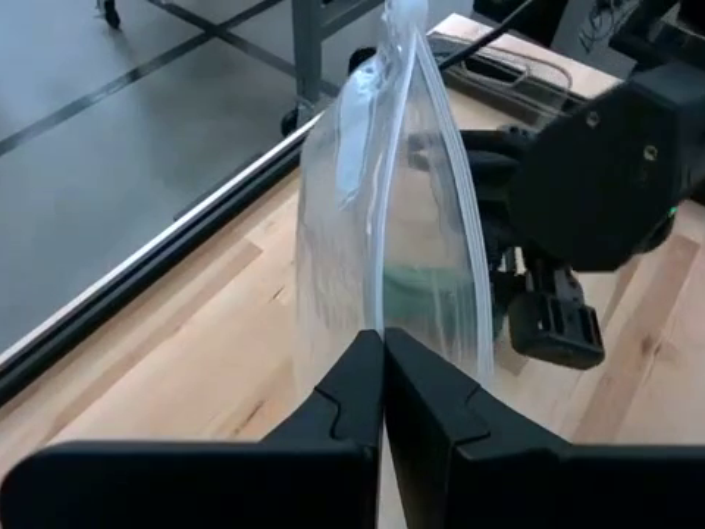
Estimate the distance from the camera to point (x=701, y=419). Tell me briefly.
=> Somewhere near 0.402 m.
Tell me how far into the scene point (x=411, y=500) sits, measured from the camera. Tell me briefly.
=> 0.080 m.
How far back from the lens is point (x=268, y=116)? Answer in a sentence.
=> I'd say 1.903 m.
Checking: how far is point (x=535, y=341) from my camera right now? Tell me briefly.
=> Depth: 0.265 m.
